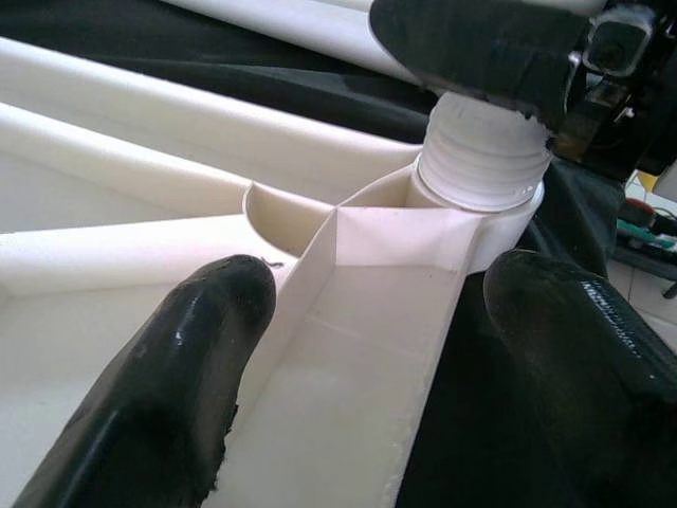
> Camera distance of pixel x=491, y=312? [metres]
0.099
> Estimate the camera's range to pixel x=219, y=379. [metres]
0.070
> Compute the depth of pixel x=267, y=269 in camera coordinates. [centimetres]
10.0
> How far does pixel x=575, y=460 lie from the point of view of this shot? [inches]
2.6
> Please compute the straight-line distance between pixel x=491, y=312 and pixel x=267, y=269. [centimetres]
5.3
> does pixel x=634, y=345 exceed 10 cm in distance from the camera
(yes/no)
no
